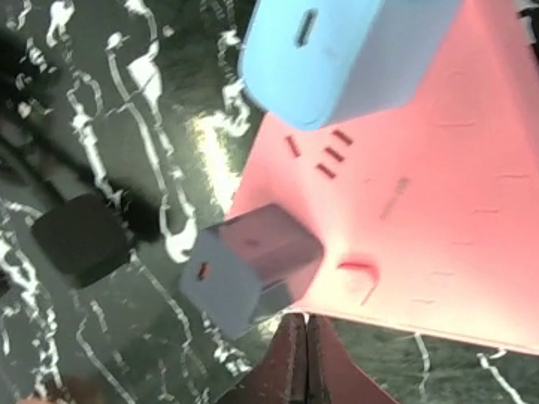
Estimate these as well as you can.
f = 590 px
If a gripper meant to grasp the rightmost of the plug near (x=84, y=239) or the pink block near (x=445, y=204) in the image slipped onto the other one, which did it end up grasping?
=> the plug
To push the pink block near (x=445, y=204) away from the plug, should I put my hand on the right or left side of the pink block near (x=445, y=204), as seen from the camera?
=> left
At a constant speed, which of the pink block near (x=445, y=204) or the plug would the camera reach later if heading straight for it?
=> the plug
